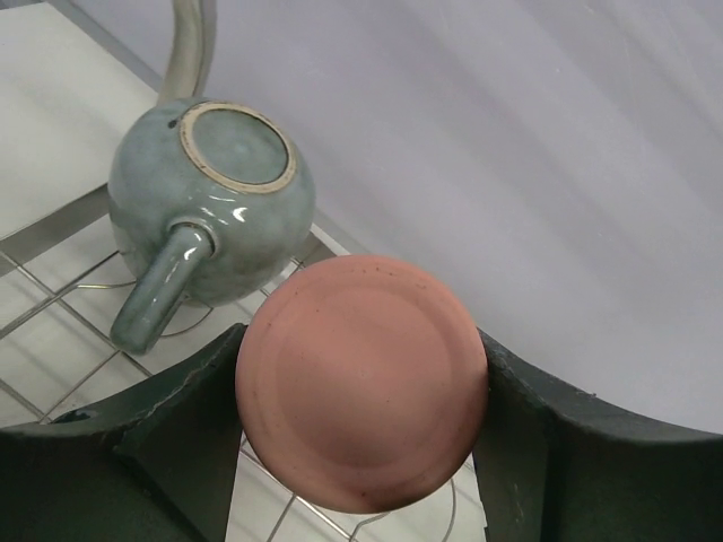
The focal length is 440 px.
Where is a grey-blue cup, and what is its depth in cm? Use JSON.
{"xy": [215, 210], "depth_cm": 17.3}
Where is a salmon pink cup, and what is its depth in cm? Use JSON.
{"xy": [362, 384], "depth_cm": 10.3}
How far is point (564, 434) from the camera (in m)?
0.068
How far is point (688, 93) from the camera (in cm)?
26.3
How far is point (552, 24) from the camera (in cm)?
26.6
